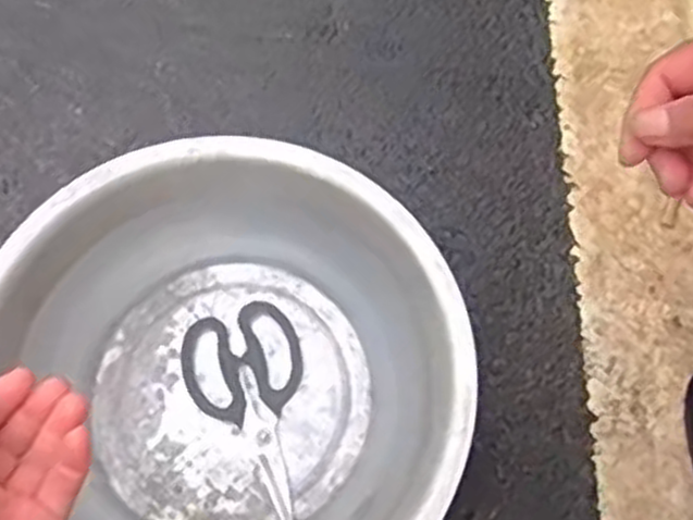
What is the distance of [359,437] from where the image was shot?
681 mm

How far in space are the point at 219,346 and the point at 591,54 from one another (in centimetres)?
43.5

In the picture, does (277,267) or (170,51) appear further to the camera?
(170,51)

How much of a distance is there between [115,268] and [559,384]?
1.221ft

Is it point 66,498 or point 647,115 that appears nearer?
point 647,115

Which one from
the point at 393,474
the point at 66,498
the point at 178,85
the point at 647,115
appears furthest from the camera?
the point at 178,85

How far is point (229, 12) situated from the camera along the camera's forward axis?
2.721ft

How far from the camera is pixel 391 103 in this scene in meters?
0.793

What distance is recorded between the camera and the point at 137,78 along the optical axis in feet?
2.664

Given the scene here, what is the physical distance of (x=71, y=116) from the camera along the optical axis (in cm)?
80.1

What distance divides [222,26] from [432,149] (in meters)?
0.238

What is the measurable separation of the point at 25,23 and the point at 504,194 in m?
0.484

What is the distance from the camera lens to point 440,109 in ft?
2.595

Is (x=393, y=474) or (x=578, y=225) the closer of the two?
(x=393, y=474)

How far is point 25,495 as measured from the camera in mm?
418

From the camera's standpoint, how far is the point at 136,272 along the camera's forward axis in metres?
0.705

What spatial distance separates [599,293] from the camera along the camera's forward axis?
72.9 cm

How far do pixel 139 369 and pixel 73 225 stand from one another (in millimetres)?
128

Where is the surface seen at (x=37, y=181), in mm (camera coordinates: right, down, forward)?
(-275, -71, 782)

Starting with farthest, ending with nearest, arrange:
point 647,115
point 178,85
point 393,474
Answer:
point 178,85, point 393,474, point 647,115

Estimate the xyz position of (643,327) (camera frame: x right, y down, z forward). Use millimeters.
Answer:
(252, 57, 719)

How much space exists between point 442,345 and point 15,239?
1.051 ft

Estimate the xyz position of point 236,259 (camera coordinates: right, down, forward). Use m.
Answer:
(-0.090, -0.001, 0.720)
